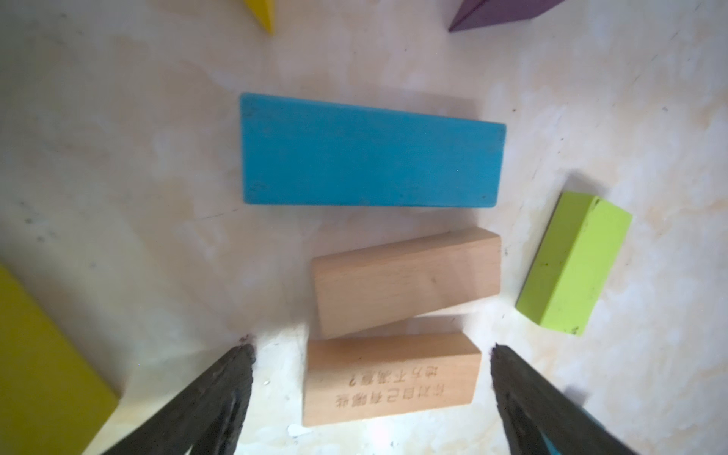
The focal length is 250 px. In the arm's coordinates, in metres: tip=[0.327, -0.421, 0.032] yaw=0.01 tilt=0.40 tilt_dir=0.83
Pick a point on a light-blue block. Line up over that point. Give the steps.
Light-blue block: at (324, 154)
Where the gripper would land: (366, 362)
Offset right in the picture ~ -0.013 m
Offset up in the picture ~ 0.071 m
Picture right, in the arm's axes = (cos(yaw), sin(yaw)) = (cos(0.01), sin(0.01)) = (1.000, 0.010)
Picture up, in the arm's axes = (-sin(yaw), cos(yaw)) = (-0.010, 1.000)
Move = offset right * picture right + offset up * picture up = -0.013 * (1.000, 0.010) + 0.071 * (-0.010, 1.000) = (-0.014, 0.071) m
New position = tip + move = (0.327, -0.421) + (-0.014, 0.071) = (0.313, -0.350) m
Length of the move = sqrt((-0.014)**2 + 0.071**2) = 0.072 m
Lined up already (within 0.02 m)? 0.072 >= 0.02, so no
